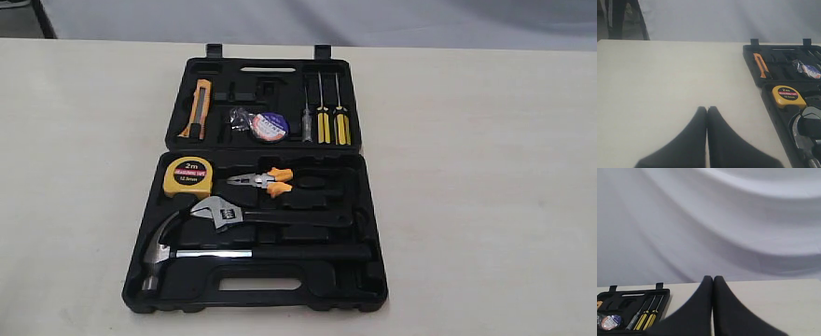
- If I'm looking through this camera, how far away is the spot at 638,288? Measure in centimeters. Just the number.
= 69.8
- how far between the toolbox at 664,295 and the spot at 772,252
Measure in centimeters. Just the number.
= 54.4
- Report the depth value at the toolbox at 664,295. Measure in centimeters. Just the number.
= 60.0
